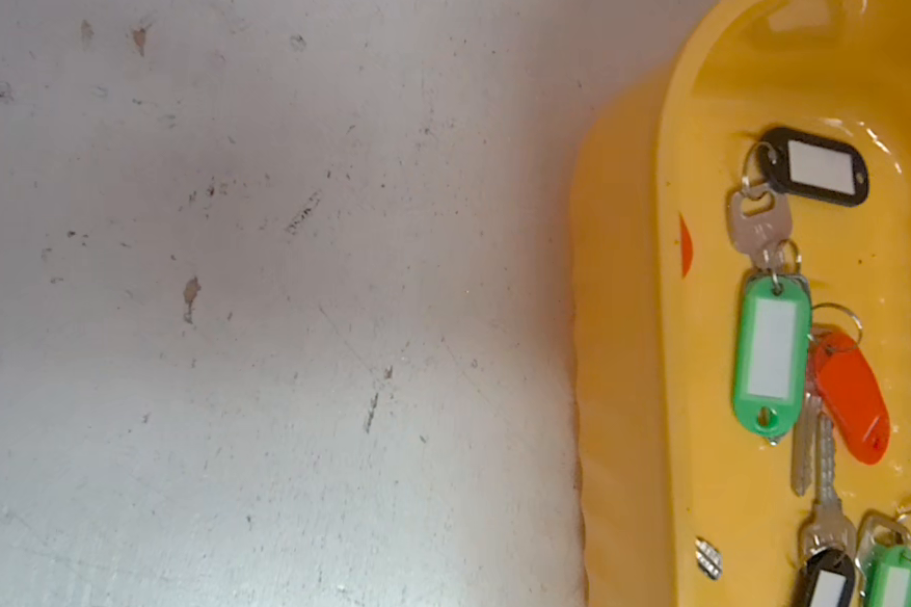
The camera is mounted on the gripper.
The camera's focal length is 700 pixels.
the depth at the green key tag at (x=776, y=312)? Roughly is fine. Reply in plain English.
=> It's roughly 231 mm from the lens.
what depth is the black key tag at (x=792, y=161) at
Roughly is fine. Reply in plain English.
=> That's 238 mm.
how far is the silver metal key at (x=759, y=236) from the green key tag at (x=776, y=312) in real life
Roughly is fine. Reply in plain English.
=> It's about 24 mm.
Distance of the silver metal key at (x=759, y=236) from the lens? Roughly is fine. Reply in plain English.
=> Around 234 mm.
